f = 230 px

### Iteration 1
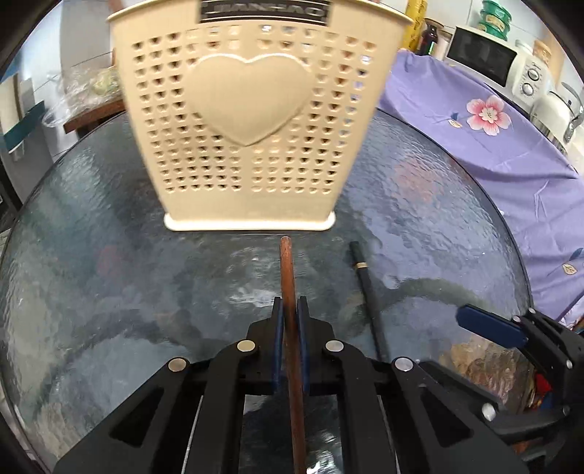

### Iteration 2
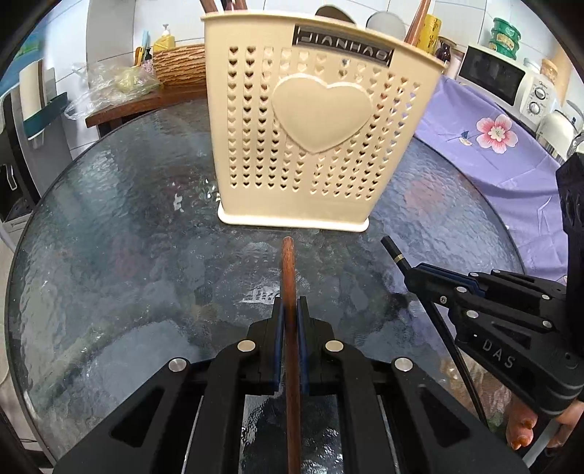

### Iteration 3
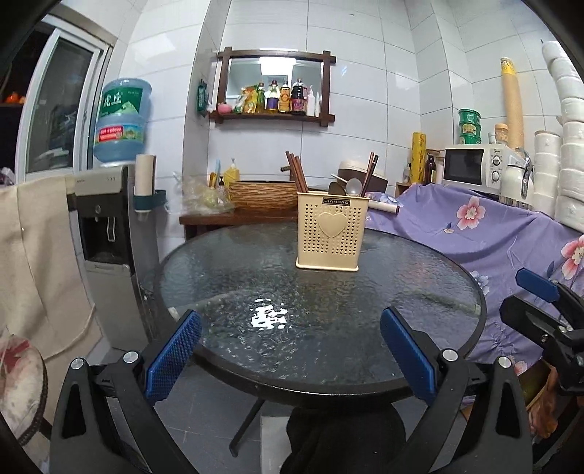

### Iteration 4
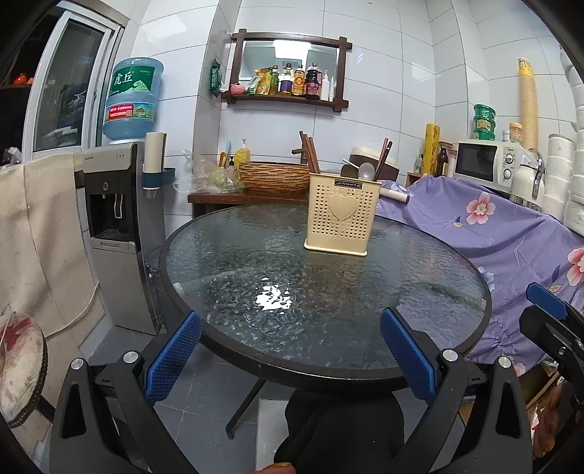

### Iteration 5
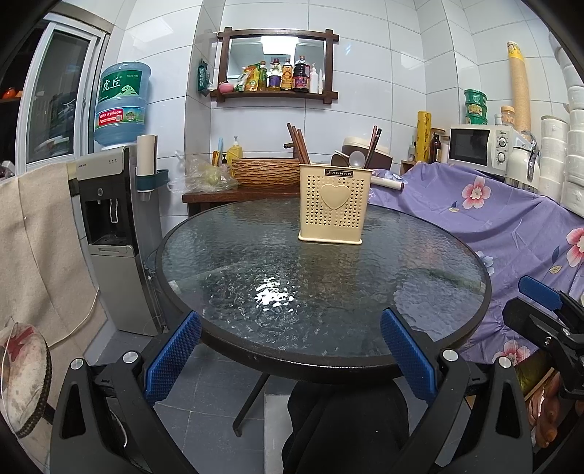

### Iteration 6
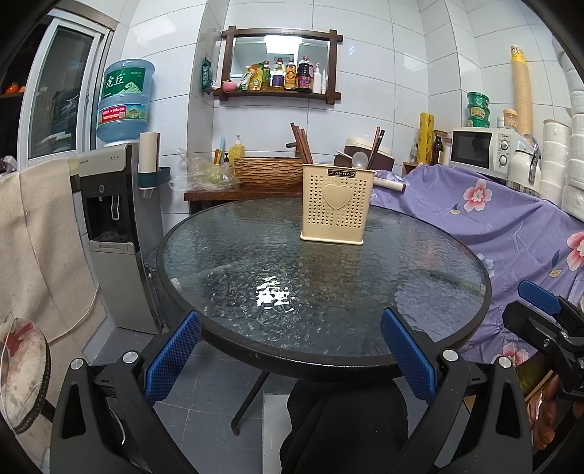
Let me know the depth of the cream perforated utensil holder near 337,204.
About 0.426 m
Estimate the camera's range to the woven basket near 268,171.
About 0.946 m
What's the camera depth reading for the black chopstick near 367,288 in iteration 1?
About 0.143 m
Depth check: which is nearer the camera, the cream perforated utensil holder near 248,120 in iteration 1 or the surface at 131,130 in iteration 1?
The cream perforated utensil holder near 248,120 in iteration 1
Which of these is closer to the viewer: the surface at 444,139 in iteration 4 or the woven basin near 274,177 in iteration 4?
The woven basin near 274,177 in iteration 4
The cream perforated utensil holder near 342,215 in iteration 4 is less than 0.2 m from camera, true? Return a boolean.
False
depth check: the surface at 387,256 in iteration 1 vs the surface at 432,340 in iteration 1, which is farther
The surface at 387,256 in iteration 1
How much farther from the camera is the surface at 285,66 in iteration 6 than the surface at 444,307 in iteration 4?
0.733 m
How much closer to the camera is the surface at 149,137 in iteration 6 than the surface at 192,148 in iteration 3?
0.338 m
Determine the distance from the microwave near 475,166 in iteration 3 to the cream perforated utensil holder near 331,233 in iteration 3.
About 0.972 m
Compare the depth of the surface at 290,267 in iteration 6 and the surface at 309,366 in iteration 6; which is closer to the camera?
The surface at 309,366 in iteration 6
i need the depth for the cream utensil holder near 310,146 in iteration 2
About 0.129 m
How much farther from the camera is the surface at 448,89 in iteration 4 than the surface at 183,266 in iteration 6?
0.628 m
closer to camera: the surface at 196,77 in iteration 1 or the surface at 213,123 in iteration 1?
The surface at 196,77 in iteration 1
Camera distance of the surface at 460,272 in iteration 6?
About 0.358 m
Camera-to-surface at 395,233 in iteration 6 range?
About 0.544 m
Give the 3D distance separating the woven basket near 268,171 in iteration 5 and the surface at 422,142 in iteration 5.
About 1.008 m
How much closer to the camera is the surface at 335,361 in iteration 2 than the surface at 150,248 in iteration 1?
0.074 m
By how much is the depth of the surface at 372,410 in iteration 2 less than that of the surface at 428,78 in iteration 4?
1.030 m
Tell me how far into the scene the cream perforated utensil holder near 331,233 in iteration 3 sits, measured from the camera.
About 0.438 m
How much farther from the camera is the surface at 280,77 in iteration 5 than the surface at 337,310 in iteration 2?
0.898 m
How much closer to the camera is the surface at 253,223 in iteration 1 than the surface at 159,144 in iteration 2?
0.103 m
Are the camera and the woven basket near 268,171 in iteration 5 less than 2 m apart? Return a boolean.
True
